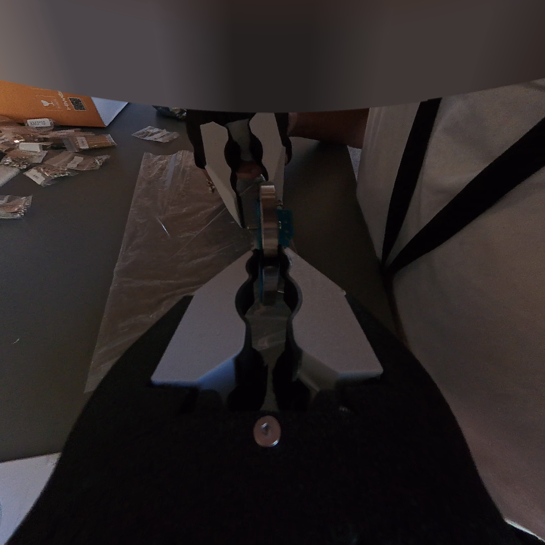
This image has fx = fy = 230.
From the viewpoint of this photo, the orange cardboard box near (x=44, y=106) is 33.7 centimeters away.
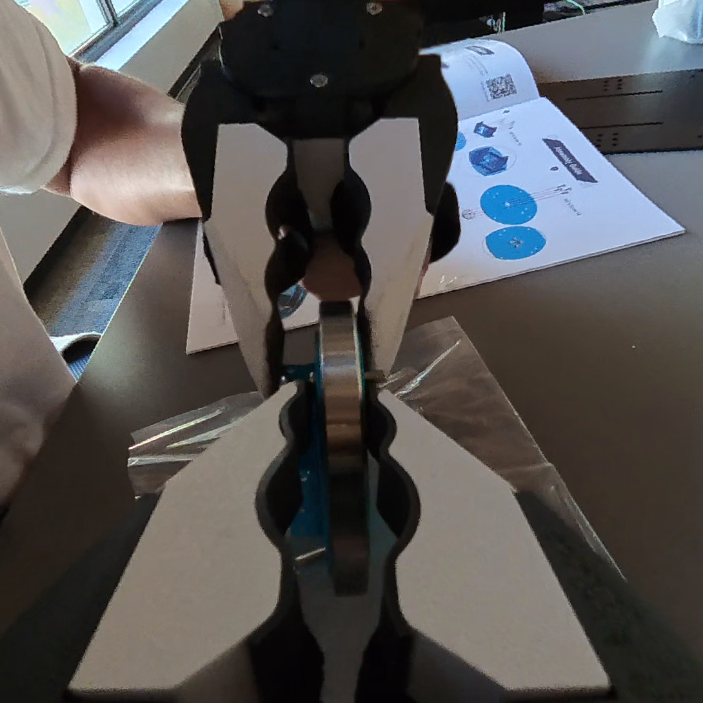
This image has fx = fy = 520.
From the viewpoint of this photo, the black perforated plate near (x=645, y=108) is 42.6 centimeters away.
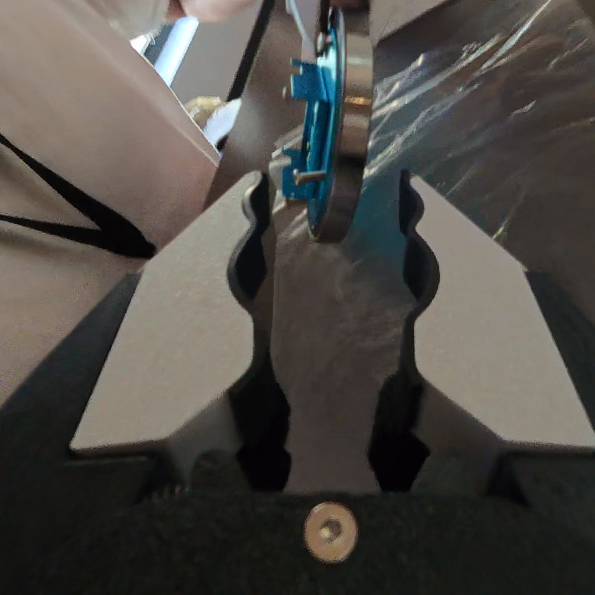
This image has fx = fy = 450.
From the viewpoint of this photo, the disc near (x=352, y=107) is 13.5 centimeters away.
